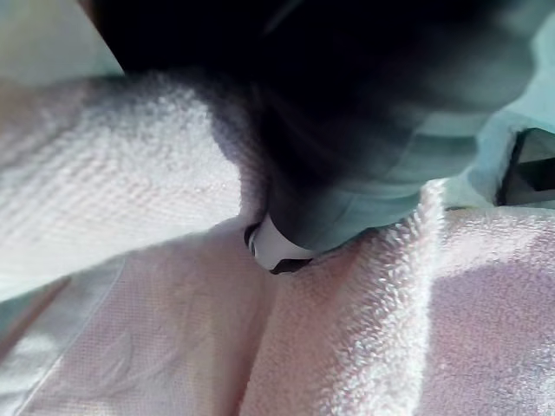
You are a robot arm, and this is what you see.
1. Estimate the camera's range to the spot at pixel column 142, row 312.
5.8 in
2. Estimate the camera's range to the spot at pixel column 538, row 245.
5.7 in
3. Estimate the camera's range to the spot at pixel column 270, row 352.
4.7 in
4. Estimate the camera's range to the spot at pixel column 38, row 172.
2.4 in
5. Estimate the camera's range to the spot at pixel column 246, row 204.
3.3 in
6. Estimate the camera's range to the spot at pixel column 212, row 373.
5.7 in
